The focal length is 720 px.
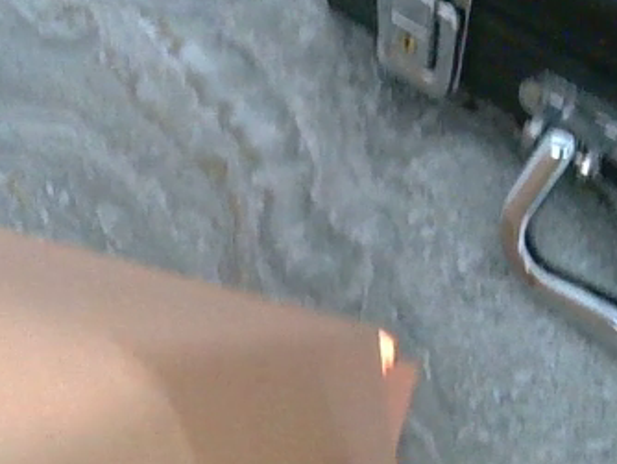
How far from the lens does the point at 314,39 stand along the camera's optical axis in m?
0.23

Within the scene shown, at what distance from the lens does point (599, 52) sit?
0.16 m

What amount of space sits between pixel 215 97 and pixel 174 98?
0.01m

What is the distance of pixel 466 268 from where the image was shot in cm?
19.2

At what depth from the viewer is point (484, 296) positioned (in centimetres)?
18.8

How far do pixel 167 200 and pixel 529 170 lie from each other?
102mm

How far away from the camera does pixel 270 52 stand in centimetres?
23.4

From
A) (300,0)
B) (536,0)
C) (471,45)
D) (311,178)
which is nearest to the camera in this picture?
(536,0)

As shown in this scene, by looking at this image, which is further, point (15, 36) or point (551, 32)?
point (15, 36)

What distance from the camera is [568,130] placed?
0.17 metres

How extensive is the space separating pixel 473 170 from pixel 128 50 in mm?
121

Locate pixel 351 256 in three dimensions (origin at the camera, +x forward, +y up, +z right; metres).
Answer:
(0.197, -0.007, 0.012)

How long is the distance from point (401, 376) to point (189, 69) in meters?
0.12

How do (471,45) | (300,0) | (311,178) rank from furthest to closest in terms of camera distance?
(300,0) → (311,178) → (471,45)

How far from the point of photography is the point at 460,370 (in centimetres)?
17.9

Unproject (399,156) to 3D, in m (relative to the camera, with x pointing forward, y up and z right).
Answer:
(0.210, 0.022, 0.027)

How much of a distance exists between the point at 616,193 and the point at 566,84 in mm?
42

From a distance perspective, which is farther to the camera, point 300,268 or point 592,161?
point 300,268

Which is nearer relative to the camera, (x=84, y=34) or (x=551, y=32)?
(x=551, y=32)

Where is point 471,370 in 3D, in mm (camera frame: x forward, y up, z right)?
(179, -35, 41)

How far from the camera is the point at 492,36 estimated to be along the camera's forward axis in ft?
0.59

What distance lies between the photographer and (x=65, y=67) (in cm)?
24.0

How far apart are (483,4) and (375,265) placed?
0.07m
